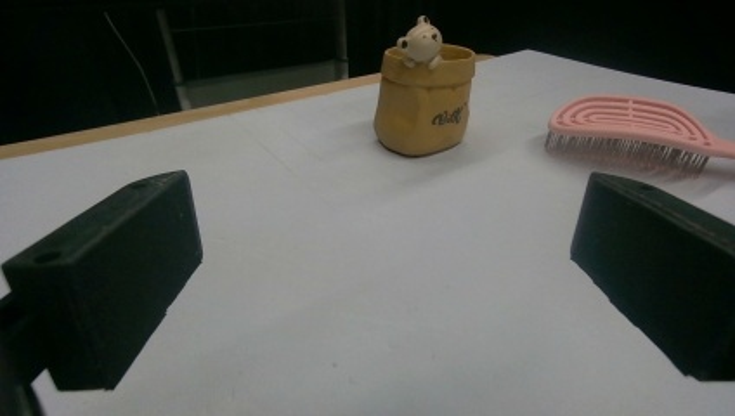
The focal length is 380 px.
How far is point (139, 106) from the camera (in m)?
1.474
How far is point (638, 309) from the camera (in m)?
0.070
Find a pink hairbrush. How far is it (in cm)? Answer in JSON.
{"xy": [637, 130], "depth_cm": 28.9}
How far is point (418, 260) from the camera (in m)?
0.218
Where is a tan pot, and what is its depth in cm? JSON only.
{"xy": [423, 97], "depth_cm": 29.8}
